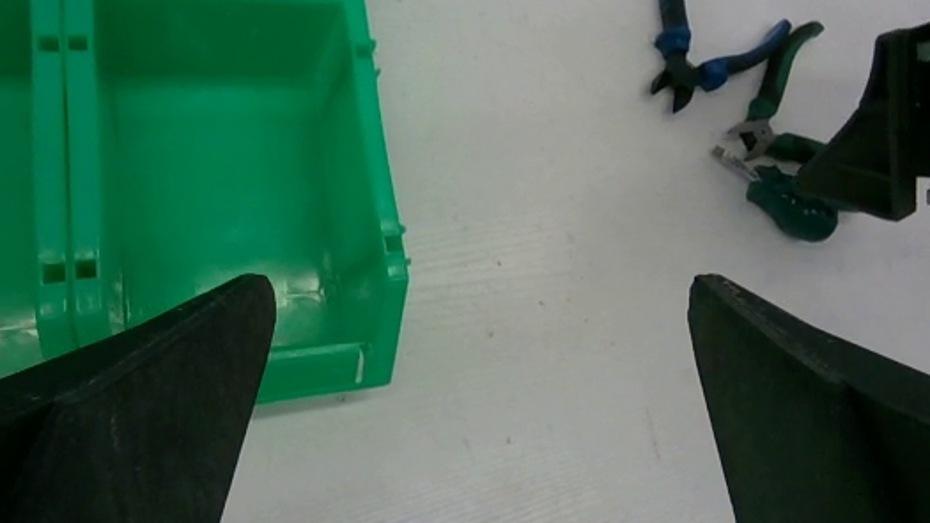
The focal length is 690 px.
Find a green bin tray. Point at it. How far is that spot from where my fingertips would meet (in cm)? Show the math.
Where the fingertips would meet: pixel (479, 287), depth ~ 14.9 cm
Green bin tray: pixel (227, 156), depth ~ 34.4 cm
Forward = object depth - fingertip depth = 34.4 - 14.9 = 19.5 cm
Right of the fingertips ~ -13.3 cm
Down from the fingertips ~ -4.3 cm
Total distance = sqrt(forward**2 + right**2 + down**2) = sqrt(19.5**2 + (-13.3)**2 + (-4.3)**2) = 24.0 cm
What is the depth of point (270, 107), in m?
0.359
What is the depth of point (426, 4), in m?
0.417
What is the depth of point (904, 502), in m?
0.070
